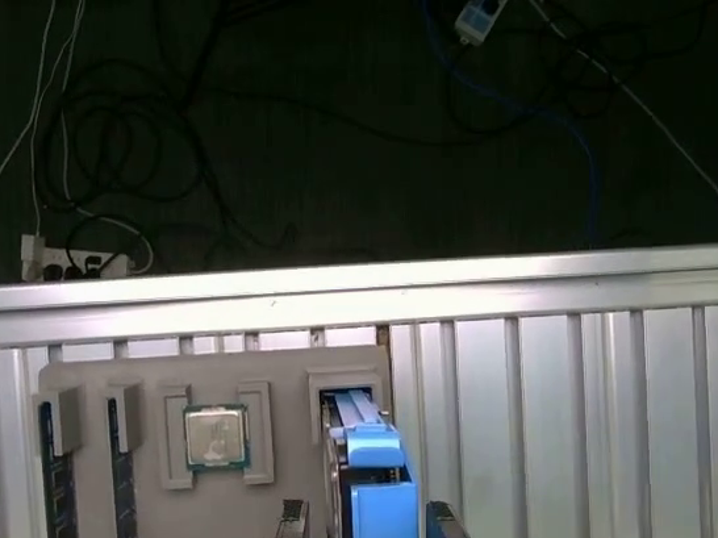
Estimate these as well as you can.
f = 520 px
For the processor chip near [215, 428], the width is 3.4 centimeters.
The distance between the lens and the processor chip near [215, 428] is 29.6 centimeters.
